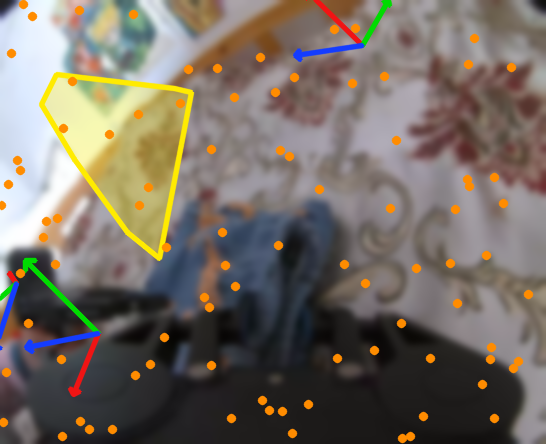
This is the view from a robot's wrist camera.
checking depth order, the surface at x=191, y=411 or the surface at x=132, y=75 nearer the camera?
The surface at x=191, y=411 and the surface at x=132, y=75 differ in depth, and the closer of them is the surface at x=191, y=411.

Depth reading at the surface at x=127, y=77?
The estimated depth of the surface at x=127, y=77 from the camera is 677 mm.

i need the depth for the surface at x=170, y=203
The distance from the camera to the surface at x=170, y=203 is 441 mm.

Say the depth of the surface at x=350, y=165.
From the viewpoint of this photo, the surface at x=350, y=165 is 228 mm away.

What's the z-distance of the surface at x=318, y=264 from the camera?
From the lens, the surface at x=318, y=264 is about 135 mm away.

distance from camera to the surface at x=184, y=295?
The surface at x=184, y=295 appears at a camera distance of 241 mm.

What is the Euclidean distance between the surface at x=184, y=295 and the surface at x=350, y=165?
Between the surface at x=184, y=295 and the surface at x=350, y=165, the distance is 207 mm.

